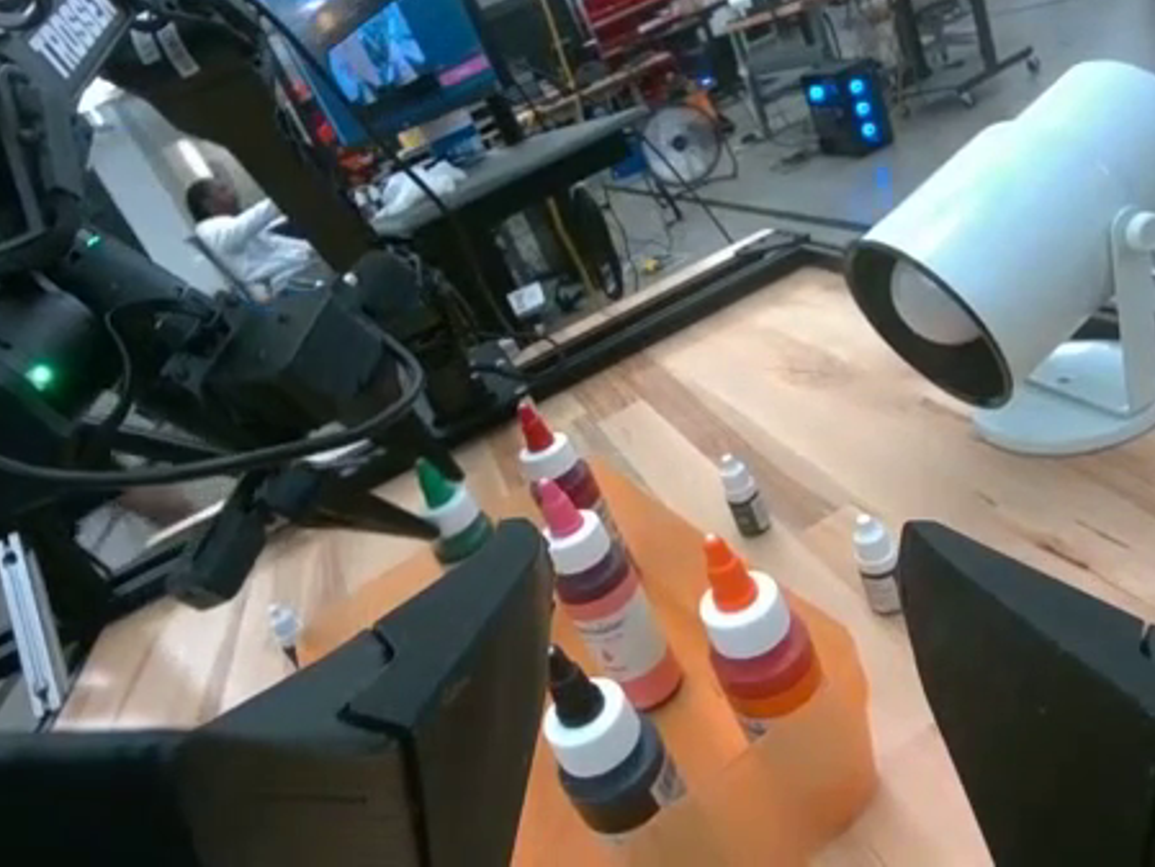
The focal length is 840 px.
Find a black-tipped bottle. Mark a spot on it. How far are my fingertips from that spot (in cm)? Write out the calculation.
Where the fingertips would meet: pixel (729, 552), depth ≈ 10.9 cm
Black-tipped bottle: pixel (621, 778), depth ≈ 25.3 cm
Forward = object depth - fingertip depth = 25.3 - 10.9 = 14.4 cm
Right of the fingertips ≈ -1.9 cm
Down from the fingertips ≈ 9.3 cm
Distance = sqrt(forward^2 + right^2 + down^2) = sqrt(14.4^2 + (-1.9)^2 + 9.3^2) = 17.2 cm
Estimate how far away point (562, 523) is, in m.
0.357
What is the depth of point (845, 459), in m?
0.506
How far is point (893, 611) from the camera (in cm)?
38.1
